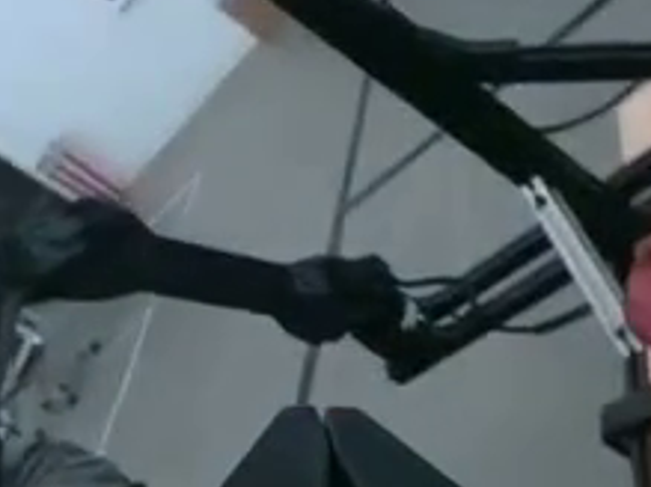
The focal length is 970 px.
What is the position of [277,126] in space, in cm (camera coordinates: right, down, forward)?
(-25.1, -59.2, 490.4)

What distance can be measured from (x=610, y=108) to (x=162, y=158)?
465.4 centimetres

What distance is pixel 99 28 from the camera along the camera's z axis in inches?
196.02

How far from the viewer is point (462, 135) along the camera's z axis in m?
0.73

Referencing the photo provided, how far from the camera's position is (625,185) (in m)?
0.82

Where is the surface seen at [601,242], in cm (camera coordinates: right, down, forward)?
(21.7, 0.0, 78.2)

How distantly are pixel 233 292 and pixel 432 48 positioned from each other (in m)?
0.24

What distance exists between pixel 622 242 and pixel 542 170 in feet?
0.33

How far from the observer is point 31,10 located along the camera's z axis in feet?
15.95

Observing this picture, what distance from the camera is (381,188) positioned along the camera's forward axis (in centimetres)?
373.5

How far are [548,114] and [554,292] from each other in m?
0.16

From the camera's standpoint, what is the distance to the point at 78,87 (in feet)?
16.67

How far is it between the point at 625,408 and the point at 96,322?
16.783ft

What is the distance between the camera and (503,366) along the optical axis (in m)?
2.37

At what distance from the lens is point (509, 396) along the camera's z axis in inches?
89.91

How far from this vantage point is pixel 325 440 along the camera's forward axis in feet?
0.31

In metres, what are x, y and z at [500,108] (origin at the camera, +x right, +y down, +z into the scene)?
(0.127, -0.099, 0.723)
